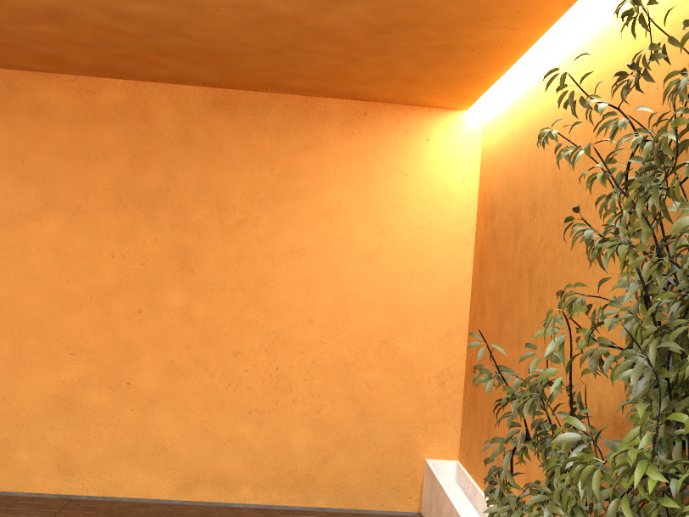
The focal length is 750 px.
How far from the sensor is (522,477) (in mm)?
3962

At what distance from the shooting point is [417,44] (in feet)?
13.5

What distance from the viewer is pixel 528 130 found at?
4380 mm

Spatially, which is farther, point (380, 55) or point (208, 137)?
point (208, 137)

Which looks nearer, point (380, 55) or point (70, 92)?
point (380, 55)

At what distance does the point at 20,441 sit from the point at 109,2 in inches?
127

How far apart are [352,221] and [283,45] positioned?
1586 millimetres

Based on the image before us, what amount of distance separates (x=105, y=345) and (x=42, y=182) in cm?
124

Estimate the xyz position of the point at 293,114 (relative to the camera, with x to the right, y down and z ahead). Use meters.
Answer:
(-0.37, -1.05, 5.53)

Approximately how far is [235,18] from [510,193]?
1946 mm

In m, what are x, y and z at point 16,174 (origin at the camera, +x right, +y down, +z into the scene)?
(-2.33, -0.60, 5.42)

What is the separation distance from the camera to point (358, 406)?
217 inches

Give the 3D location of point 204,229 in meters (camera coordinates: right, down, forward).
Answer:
(-1.02, -0.21, 5.48)

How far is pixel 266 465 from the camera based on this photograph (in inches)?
216

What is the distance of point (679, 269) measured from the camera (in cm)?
198

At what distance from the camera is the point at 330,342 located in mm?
5516

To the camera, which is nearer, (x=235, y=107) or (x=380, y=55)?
(x=380, y=55)

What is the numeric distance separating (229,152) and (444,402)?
2.42 metres

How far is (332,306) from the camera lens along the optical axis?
18.1ft

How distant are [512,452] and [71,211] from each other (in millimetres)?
3879

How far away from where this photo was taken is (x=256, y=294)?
550 centimetres
